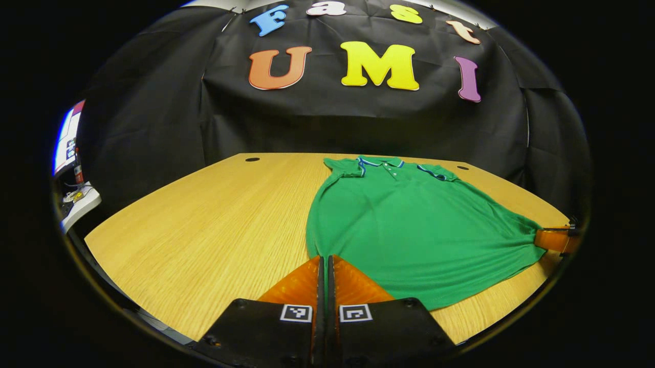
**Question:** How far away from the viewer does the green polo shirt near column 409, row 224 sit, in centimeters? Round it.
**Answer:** 21 cm

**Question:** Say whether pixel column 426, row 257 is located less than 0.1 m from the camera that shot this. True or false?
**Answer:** false

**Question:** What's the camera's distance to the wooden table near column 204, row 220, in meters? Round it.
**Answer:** 0.22 m

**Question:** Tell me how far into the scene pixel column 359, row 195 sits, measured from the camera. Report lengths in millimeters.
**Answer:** 296 mm

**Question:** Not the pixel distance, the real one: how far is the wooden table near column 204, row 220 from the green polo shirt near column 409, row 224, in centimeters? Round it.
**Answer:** 33 cm

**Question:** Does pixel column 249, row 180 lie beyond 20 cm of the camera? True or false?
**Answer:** true

